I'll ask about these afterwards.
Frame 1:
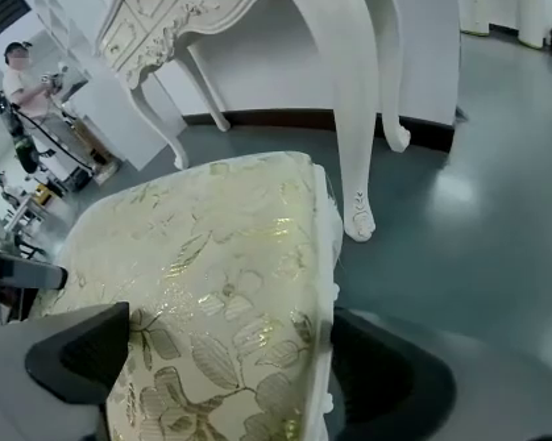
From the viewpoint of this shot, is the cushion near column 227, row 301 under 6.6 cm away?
no
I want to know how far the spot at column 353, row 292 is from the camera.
about 46.8 cm
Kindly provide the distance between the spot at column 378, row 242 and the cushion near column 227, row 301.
about 50.4 cm
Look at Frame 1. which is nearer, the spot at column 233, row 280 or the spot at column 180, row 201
the spot at column 233, row 280
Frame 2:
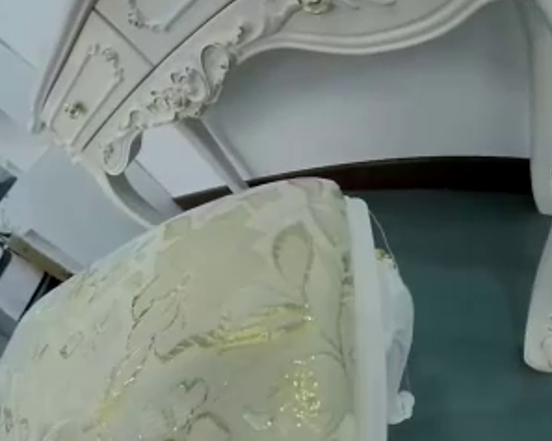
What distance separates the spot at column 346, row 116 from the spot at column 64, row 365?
about 87.1 cm
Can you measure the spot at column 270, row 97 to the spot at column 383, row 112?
about 34.5 cm
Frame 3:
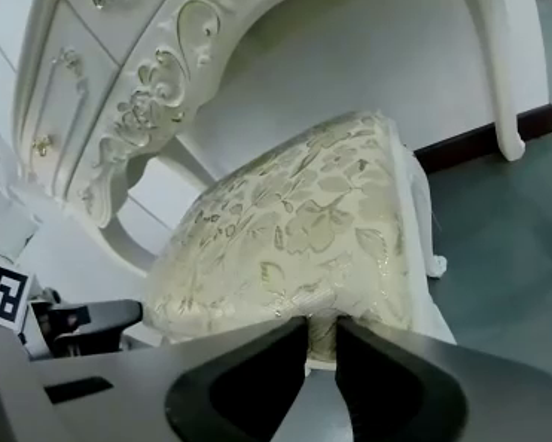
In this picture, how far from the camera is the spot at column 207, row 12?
about 12.3 cm
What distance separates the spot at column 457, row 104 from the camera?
about 41.7 cm
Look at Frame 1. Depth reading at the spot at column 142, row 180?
about 118.7 cm
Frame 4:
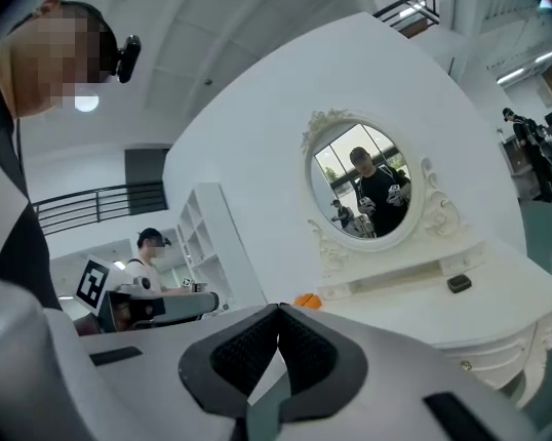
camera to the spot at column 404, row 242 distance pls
about 53.3 cm
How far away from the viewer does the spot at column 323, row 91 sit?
about 62.8 cm
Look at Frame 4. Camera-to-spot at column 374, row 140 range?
about 56.1 cm
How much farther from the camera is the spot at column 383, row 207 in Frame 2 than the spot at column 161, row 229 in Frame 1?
65.5 cm
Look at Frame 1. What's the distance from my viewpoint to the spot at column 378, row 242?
about 50.9 cm
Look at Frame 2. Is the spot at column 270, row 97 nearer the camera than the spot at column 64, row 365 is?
no
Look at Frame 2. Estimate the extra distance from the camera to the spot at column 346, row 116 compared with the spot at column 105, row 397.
about 74.7 cm
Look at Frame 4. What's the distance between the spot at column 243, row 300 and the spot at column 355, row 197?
about 107.7 cm
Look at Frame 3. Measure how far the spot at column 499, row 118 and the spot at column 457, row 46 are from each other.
about 21.3 cm
